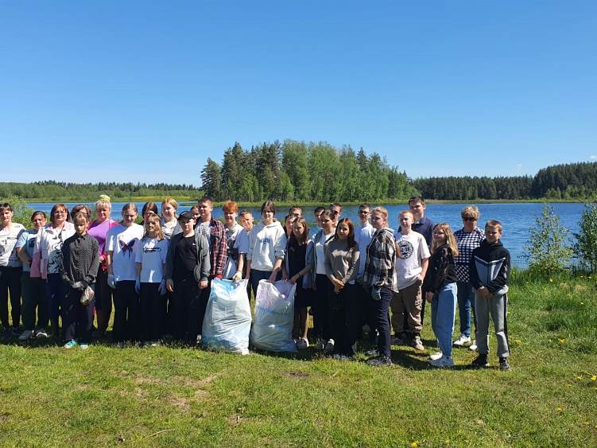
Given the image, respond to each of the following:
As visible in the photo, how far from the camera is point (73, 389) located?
477 cm

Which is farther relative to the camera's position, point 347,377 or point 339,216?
point 339,216

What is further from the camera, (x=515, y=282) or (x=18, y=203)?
(x=18, y=203)

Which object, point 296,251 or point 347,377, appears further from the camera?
point 296,251

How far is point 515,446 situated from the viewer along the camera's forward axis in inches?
146

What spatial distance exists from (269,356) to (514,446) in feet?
10.4

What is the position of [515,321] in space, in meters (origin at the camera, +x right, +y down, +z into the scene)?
(3.92, 1.77, 7.79)

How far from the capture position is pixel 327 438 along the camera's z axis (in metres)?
3.80

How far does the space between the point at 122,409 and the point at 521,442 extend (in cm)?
367

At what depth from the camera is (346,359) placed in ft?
19.0

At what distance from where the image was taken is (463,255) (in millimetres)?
6286

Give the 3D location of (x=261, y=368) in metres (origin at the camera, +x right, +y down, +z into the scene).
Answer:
(-0.45, 1.75, 5.38)

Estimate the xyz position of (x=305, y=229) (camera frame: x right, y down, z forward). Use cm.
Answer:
(11, 8, 651)

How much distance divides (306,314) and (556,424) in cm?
340

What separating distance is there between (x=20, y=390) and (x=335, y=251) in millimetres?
3793

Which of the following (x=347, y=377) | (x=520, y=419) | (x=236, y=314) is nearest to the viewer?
(x=520, y=419)

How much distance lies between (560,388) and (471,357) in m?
1.38

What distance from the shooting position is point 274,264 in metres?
6.62

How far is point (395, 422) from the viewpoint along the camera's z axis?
4071 millimetres

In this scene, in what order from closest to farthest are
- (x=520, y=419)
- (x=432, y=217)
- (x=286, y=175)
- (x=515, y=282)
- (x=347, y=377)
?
(x=520, y=419), (x=347, y=377), (x=515, y=282), (x=432, y=217), (x=286, y=175)

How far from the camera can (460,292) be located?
664 centimetres

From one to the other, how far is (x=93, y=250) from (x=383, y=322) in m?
4.05

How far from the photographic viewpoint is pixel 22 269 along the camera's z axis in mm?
6906
